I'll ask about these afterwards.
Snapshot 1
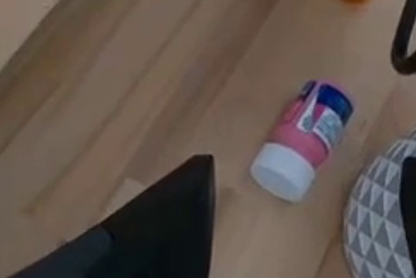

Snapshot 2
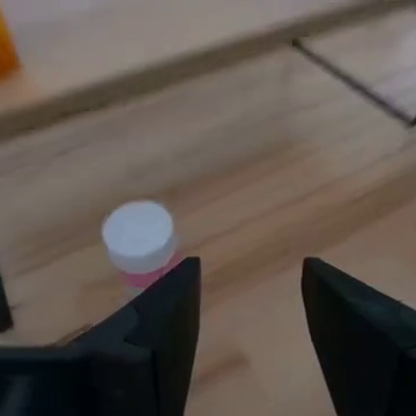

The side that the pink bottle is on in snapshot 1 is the right.
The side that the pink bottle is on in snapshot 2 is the left.
